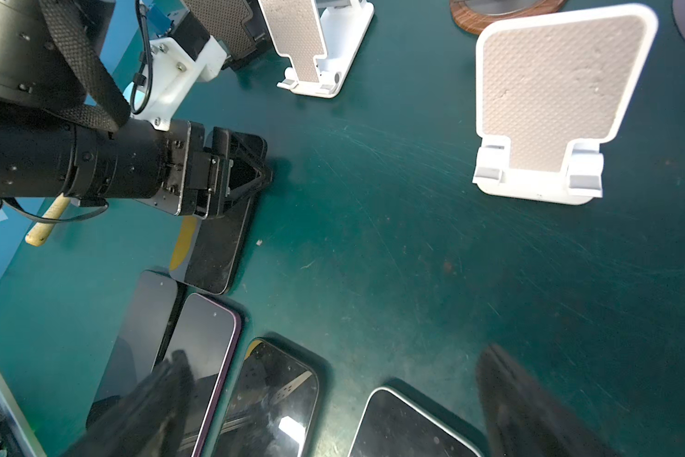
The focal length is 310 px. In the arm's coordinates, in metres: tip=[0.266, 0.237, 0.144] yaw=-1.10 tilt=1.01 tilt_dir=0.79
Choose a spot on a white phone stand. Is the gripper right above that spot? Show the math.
White phone stand: at (557, 64)
Spot straight below the gripper: (415, 357)
Offset right in the image ≈ 0.099 m
Offset up in the image ≈ 0.116 m
Image right, in the arm's axes = (cos(yaw), sin(yaw)) = (cos(-1.10), sin(-1.10)) = (0.454, -0.891)
Image up, in the arm's axes = (-sin(yaw), cos(yaw)) = (0.891, 0.454)
Move = offset right × image right + offset up × image up = 0.099 × (0.454, -0.891) + 0.116 × (0.891, 0.454) = (0.148, -0.036) m
New position = tip + move = (0.266, 0.237) + (0.148, -0.036) = (0.414, 0.201) m
Distance to move = √(0.148² + (-0.036)²) = 0.152 m
Lined up (within 0.02 m)? 0.152 ≥ 0.02, so no
